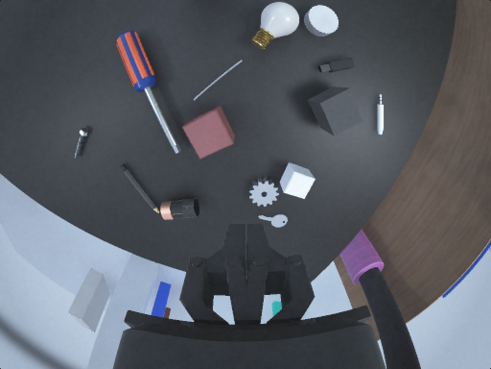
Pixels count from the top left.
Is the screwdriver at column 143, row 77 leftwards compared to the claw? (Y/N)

Y

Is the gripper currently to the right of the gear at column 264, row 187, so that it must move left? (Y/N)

N

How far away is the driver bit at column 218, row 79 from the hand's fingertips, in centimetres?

16.8

